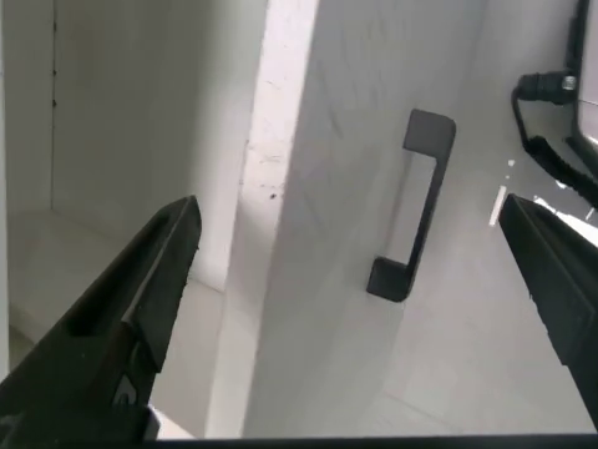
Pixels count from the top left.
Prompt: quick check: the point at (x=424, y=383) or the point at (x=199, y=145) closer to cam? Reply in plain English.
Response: The nearer one is the point at (x=199, y=145).

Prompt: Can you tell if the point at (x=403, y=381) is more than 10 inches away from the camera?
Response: Yes

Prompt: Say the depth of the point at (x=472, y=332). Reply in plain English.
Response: 24.8 inches or so.

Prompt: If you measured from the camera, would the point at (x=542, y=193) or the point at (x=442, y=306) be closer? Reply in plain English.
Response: The point at (x=542, y=193), I think.

